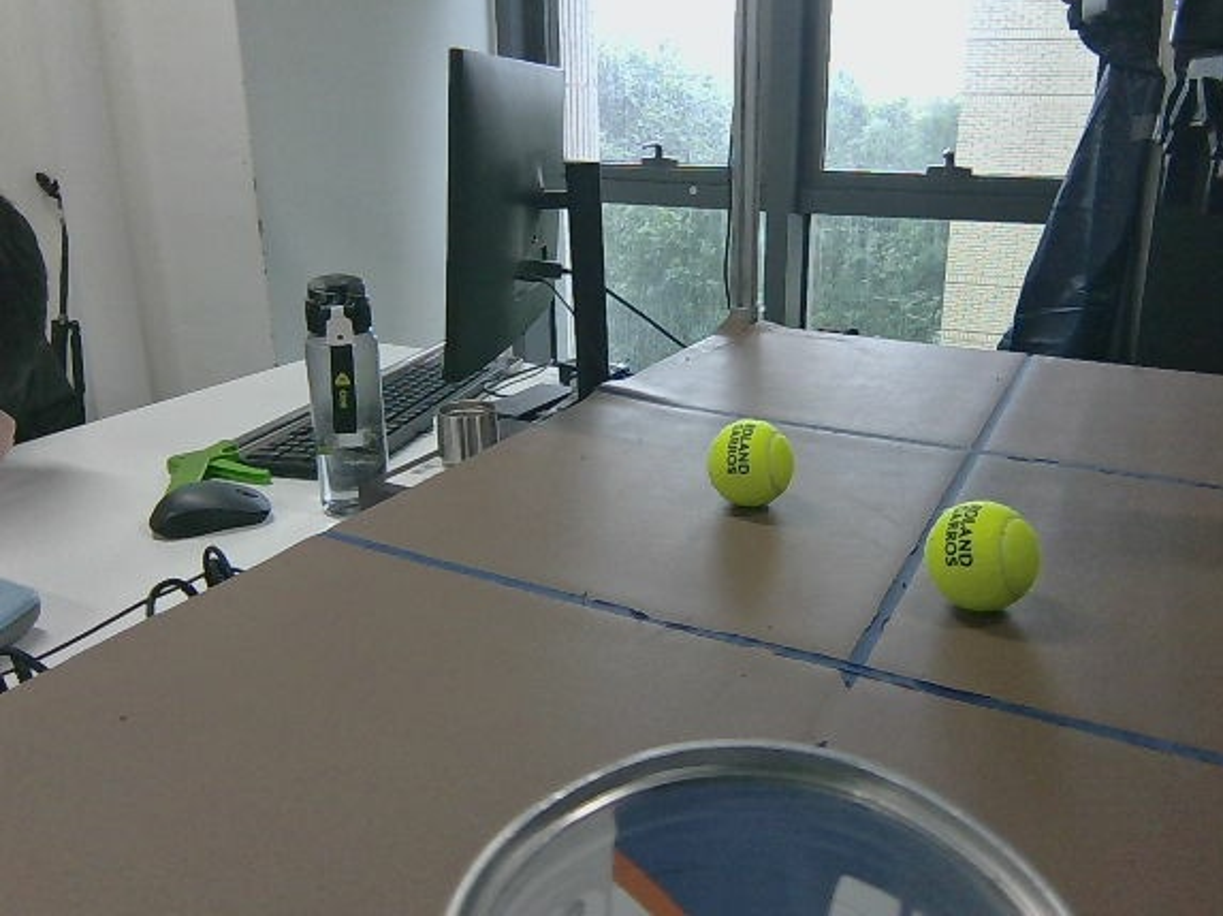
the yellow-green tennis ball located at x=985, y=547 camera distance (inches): 23.6
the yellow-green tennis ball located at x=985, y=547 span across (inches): 2.6
